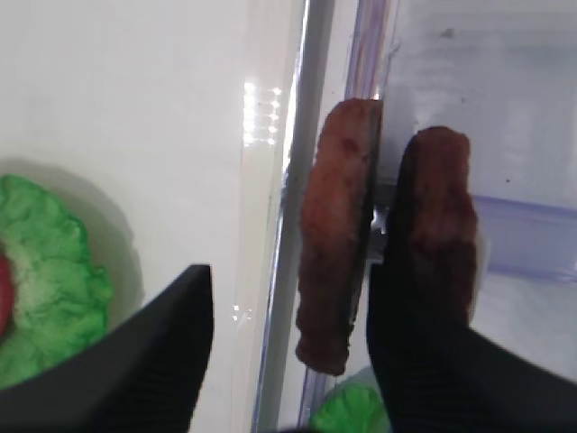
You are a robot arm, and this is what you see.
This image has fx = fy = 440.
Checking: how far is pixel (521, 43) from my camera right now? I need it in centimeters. 17.6 cm
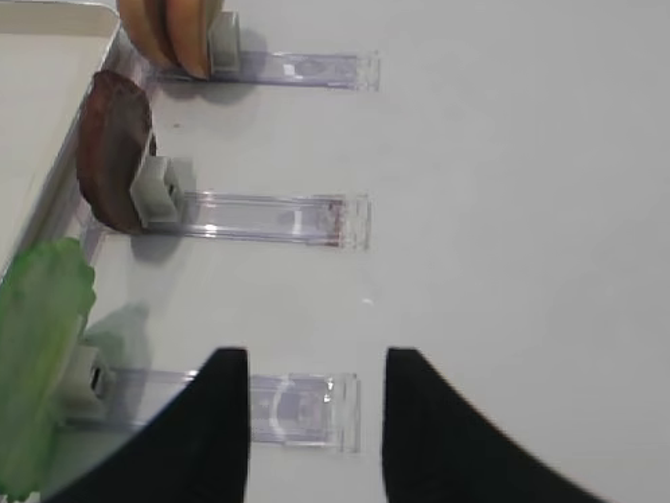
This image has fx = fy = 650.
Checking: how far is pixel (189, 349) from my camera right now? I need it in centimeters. 35.7 cm
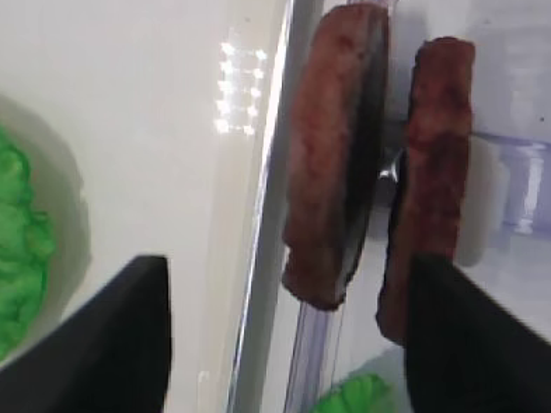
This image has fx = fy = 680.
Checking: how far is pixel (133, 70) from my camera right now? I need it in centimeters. 26.2 cm
